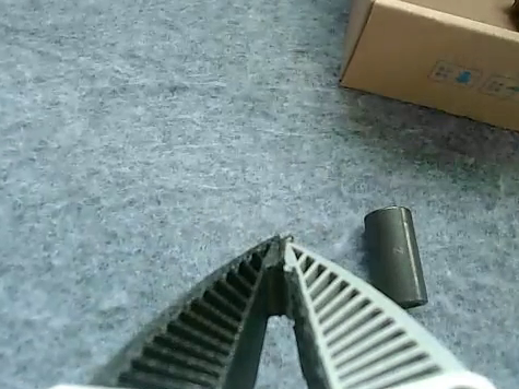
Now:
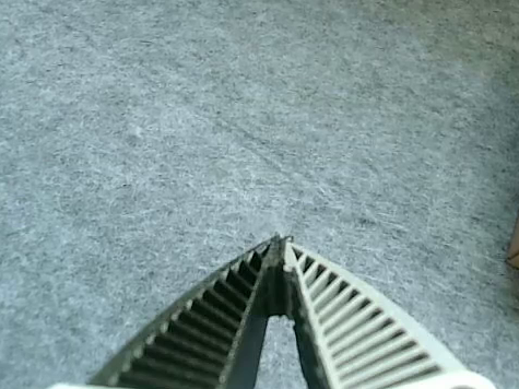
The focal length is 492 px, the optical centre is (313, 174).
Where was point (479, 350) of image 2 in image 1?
[322, 183]
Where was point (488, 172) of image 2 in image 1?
out of view
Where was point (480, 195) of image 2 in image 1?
[301, 25]
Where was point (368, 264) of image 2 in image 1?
[188, 133]
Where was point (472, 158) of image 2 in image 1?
out of view
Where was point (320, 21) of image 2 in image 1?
out of view
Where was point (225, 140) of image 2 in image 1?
out of view
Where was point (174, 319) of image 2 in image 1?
on the gripper
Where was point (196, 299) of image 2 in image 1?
on the gripper
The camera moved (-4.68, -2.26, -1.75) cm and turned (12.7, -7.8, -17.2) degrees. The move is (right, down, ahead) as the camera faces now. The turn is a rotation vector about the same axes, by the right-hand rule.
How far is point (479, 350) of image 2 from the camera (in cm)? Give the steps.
Match in image 1: (322, 183)
Lens distortion: small
Without the rotation = (322, 183) rotated by (-12.7, 7.8, 17.2) degrees = (370, 306)
Shift in x = 370 − 479 = -109 px
Pixels from centre = 370 − 313 = 57 px
Depth = (focal length × move right − pixels from centre × move ahead) / shift = (492 × (-4.68) − 57 × (-1.75)) / (-109) = (-2302.56 − (-99.75)) / (-109) = -2202.81 / (-109) = 20.2 cm
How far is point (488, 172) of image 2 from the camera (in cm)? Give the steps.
Match in image 1: out of view, so can't triangulate
Depth by eye ≈ 26.4 cm
